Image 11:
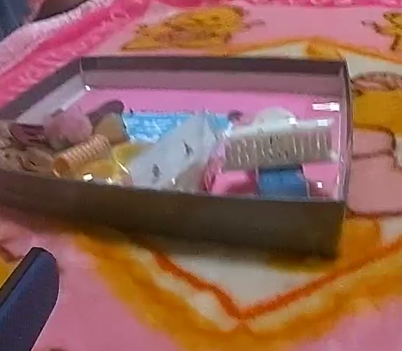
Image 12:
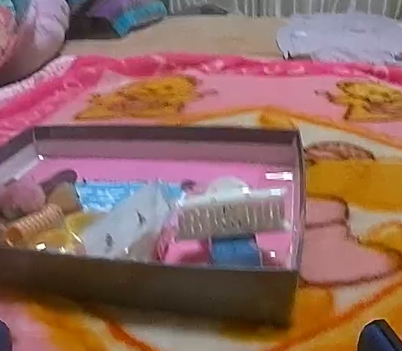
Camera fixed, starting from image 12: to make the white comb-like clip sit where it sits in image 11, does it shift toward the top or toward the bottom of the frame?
Toward the top.
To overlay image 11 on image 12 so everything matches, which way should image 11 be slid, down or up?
Down.
